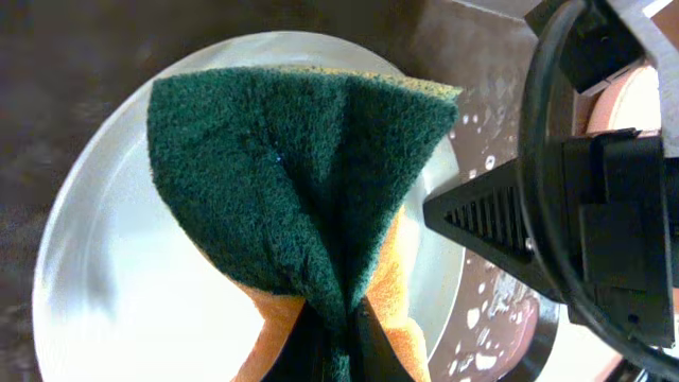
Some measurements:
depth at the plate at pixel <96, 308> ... 11.7 centimeters
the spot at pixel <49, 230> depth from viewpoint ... 10.5 centimeters
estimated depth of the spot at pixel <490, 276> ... 25.0 centimeters
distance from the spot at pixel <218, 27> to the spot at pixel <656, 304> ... 17.7 centimeters
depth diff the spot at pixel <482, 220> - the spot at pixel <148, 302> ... 4.3 centimeters
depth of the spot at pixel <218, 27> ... 13.1 centimeters
